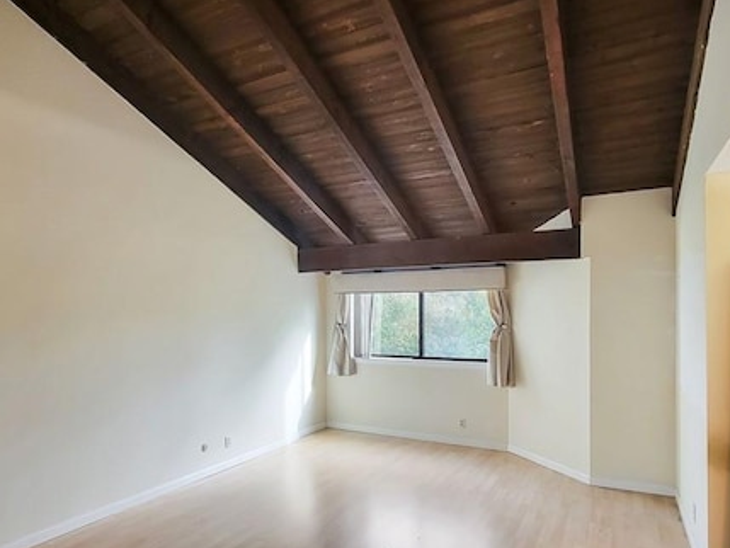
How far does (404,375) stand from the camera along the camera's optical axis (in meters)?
6.01

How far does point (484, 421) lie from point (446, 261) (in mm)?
1918

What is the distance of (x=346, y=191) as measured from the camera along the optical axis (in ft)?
16.1

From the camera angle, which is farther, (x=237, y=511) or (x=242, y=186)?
(x=242, y=186)

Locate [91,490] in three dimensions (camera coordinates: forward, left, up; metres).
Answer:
(3.75, 2.06, -1.64)

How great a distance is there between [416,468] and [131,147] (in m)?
3.91

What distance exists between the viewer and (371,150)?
4184mm

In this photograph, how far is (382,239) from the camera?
18.3ft

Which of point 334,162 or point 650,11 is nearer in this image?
point 650,11

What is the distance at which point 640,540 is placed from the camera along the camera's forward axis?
3248 mm

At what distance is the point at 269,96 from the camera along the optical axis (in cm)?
391

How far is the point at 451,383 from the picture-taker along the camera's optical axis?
569cm

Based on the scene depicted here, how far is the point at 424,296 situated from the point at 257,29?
3.72m

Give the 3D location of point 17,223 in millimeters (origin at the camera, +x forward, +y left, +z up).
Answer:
(3398, 2346, 340)

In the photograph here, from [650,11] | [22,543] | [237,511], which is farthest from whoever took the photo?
[237,511]

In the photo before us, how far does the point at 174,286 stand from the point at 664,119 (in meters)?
4.16

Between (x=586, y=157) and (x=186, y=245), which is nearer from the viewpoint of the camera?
(x=586, y=157)

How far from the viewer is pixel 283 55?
323 cm

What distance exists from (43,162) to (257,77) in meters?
1.64

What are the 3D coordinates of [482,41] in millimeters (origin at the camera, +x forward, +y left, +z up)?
(3106, -753, 1483)

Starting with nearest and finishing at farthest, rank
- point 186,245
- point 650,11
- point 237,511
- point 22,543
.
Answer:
point 650,11 → point 22,543 → point 237,511 → point 186,245

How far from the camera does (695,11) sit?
104 inches

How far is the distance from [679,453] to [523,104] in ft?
9.70
